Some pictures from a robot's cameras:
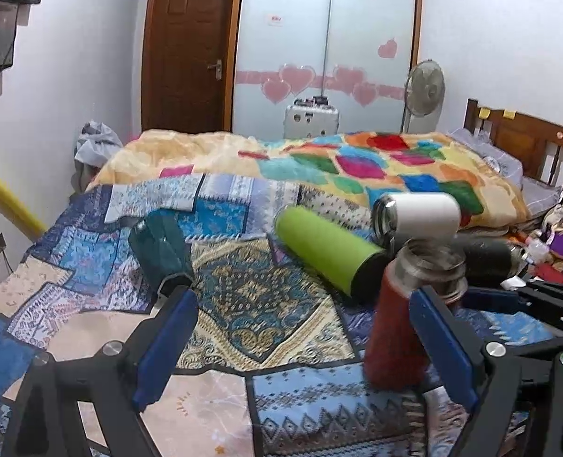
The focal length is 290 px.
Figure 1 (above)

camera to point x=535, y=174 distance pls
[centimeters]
101.7 centimetres
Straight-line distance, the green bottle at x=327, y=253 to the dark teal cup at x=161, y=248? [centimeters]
18.8 centimetres
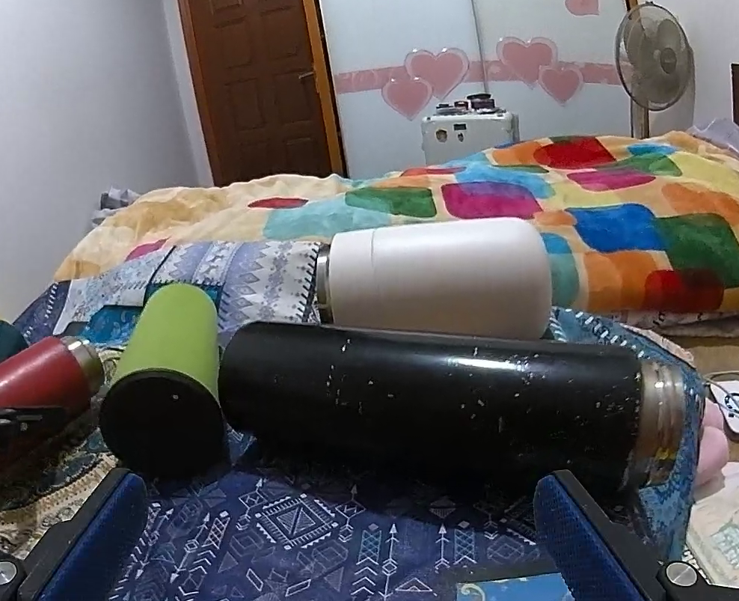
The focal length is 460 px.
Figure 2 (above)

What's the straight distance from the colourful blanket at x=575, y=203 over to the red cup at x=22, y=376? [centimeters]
78.5 centimetres
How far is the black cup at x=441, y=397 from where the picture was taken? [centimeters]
17.2 centimetres
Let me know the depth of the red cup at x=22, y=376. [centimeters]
22.4 centimetres
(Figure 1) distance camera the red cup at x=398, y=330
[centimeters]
17.6 centimetres
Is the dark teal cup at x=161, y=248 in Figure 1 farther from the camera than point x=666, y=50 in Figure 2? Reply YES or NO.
NO
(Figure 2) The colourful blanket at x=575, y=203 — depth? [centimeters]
72.6 centimetres
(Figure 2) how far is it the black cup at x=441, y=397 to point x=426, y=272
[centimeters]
10.5 centimetres
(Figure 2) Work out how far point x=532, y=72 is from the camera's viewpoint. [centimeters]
184.0 centimetres
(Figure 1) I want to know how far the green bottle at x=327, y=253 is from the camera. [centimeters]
32.6 centimetres
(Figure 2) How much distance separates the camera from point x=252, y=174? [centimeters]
278.8 centimetres
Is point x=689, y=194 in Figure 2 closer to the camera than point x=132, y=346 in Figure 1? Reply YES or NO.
NO
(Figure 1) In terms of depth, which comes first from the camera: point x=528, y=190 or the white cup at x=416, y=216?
The white cup at x=416, y=216
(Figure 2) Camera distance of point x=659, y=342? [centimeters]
40.7 centimetres
